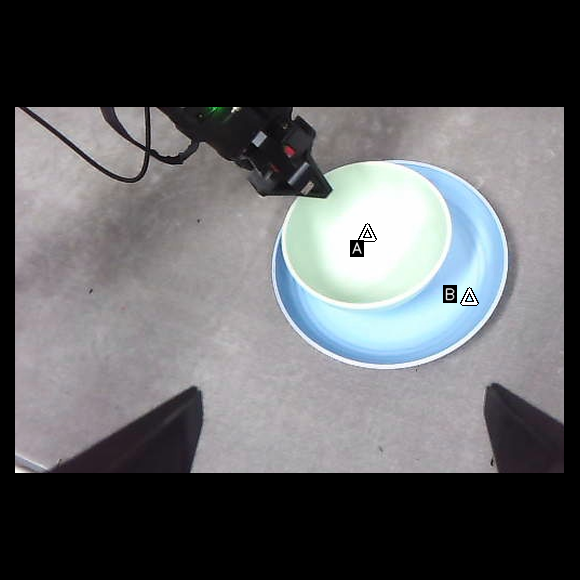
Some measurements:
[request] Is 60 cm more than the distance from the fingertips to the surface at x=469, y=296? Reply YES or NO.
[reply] YES
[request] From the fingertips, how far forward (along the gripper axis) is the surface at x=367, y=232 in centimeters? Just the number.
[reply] 32.3
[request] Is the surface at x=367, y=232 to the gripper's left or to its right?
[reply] right
